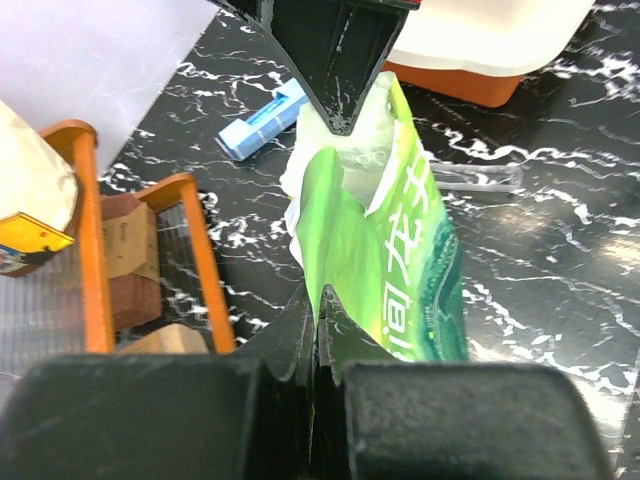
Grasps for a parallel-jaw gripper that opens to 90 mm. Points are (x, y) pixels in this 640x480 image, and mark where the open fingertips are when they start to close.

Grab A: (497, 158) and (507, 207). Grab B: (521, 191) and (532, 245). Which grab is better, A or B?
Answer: A

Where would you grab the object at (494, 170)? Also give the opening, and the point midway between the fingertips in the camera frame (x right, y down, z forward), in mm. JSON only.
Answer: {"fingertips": [[505, 201], [506, 162]], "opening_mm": 50, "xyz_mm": [204, -69, 430]}

